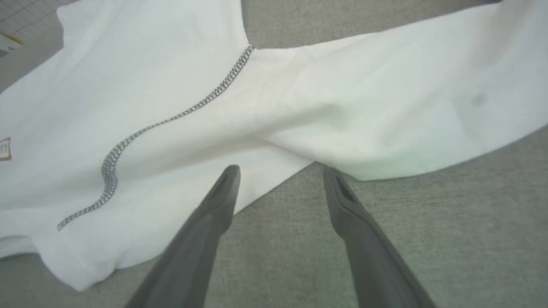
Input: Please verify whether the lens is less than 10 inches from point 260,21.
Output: Yes
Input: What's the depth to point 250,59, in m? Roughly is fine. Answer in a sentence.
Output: The range from the camera to point 250,59 is 0.14 meters.
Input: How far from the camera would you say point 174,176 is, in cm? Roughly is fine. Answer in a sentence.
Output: From where the picture was taken, point 174,176 is about 13 centimeters away.
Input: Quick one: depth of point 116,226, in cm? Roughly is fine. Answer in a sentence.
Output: The z-distance from the camera to point 116,226 is 13 centimeters.
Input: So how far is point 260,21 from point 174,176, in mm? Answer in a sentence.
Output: Taking depth into account, point 260,21 and point 174,176 are 130 millimeters apart.
